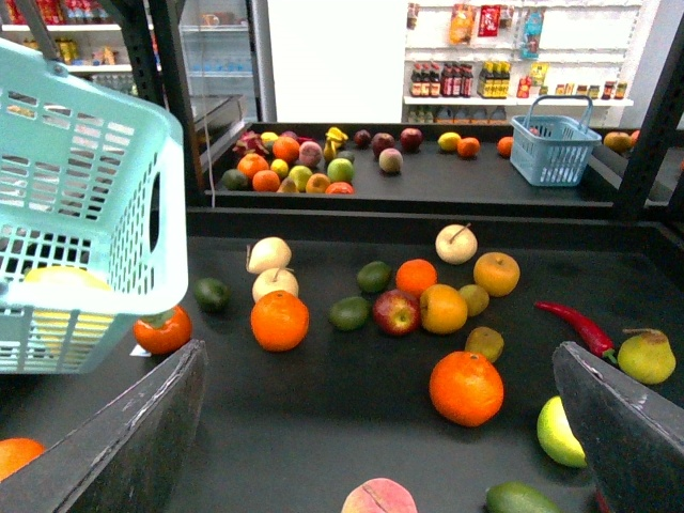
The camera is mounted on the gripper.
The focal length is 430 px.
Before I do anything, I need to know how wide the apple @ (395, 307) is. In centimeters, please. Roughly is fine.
8
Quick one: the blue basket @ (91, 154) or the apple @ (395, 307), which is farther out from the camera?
apple
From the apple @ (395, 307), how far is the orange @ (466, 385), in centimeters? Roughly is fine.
20
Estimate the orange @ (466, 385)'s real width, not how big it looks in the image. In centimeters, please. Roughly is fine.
10
